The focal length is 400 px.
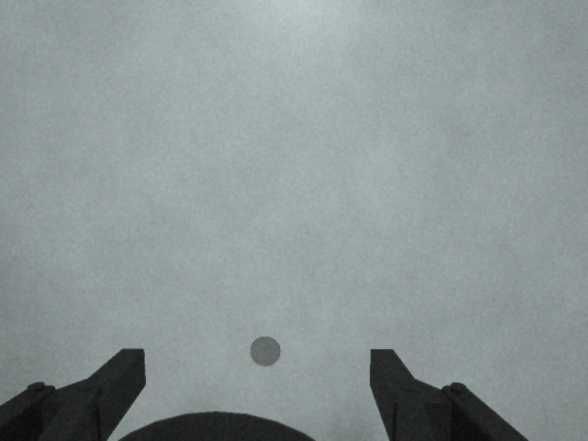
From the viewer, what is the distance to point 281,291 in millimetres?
290

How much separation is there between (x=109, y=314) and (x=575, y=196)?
341mm

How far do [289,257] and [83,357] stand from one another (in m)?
0.17

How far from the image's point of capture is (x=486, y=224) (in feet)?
0.93

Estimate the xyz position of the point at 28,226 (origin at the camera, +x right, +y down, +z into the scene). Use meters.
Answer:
(-0.188, 0.004, 0.285)

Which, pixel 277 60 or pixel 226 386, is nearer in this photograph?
pixel 277 60

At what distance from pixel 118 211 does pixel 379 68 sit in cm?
20.5

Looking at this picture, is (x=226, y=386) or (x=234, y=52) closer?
(x=234, y=52)

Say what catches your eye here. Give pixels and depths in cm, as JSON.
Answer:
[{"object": "coin", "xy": [265, 350], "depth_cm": 29.3}]

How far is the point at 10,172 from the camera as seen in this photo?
28.1 cm

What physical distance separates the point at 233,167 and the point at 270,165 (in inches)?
1.00

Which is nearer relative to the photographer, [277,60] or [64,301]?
[277,60]

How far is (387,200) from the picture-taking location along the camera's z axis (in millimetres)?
281

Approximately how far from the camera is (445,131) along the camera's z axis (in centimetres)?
27.6

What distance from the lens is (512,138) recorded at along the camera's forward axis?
0.28 m

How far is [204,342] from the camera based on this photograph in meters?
0.29

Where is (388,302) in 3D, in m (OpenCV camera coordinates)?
(0.068, 0.059, 0.290)

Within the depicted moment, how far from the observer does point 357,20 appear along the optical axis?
0.27 meters
